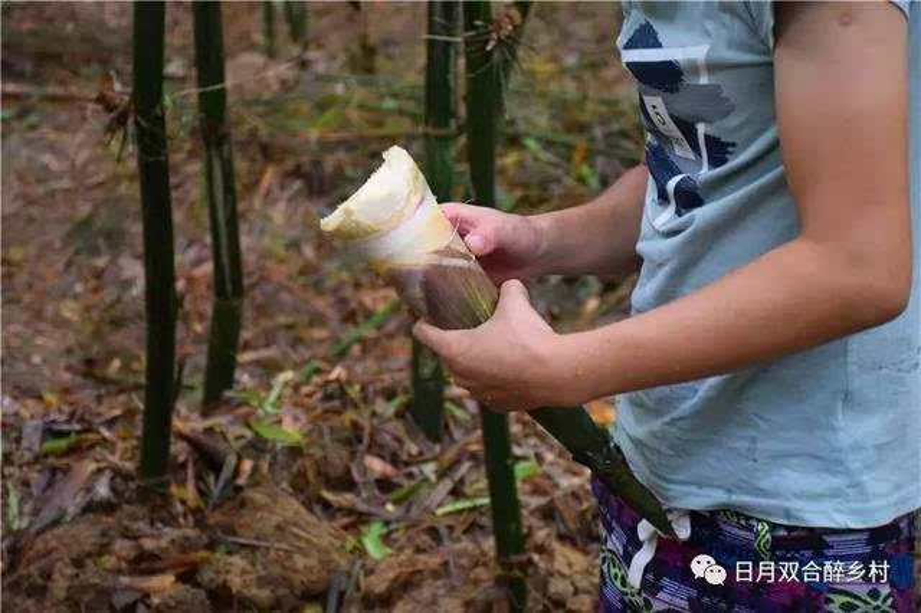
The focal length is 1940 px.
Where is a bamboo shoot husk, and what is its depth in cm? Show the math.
Location: (458, 297)
Edge pixels: (363, 187), (665, 533)
Apparent size = √((665 - 363)² + (533 - 187)²) = 459 px
Physical size ≈ 33.7 cm
Distance = focal length · physical size / apparent size = 1940 · 33.7 / 459 = 142.4 cm
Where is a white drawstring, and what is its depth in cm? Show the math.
Location: (654, 541)
Edge pixels: (628, 580), (684, 510)
Apparent size = √((684 - 628)² + (580 - 510)²) = 90 px
Physical size ≈ 7.1 cm
Distance = focal length · physical size / apparent size = 1940 · 7.1 / 90 = 153.0 cm
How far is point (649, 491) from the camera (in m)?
1.498
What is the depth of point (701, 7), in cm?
133.2
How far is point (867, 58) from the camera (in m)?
1.235
